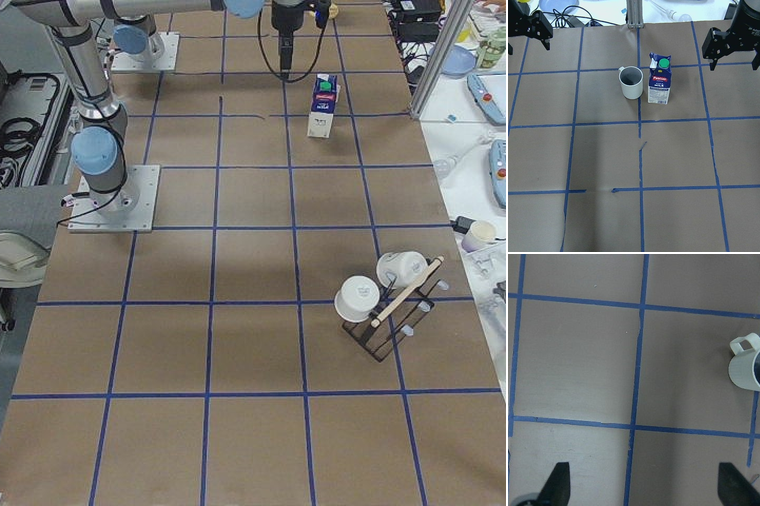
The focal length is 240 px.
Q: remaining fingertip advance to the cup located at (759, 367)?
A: The cup located at (759, 367) is 333 millimeters ahead.
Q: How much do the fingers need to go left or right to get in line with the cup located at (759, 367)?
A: 255 millimeters to the right, approximately.
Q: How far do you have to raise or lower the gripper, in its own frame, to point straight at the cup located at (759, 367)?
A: 47 millimeters up in the tool frame.
